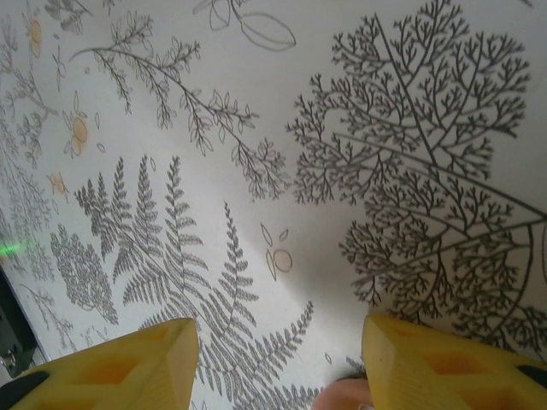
**Question:** What's the distance between the spot at 362,383 and the spot at 188,79? (Unit: cm) Digits only.
**Answer:** 11.2

**Question:** Estimate the true distance between the spot at 61,35 and the spot at 157,24. (Unit: cm) Digits only.
**Answer:** 7.3

**Question:** The spot at 188,79 closer than 20 cm to the lens? Yes or no?
**Answer:** Yes.

**Question:** Ranking the spot at 129,278 and the spot at 157,24 by distance from the camera, which comes out farther?
**Answer:** spot at 129,278

**Question:** Which is the closer of the two, the spot at 61,35 or the spot at 444,42?
**Answer:** spot at 444,42

**Question:** From the camera, how far is the spot at 362,383? (Unit: cm) Digits only.
**Answer:** 9.7

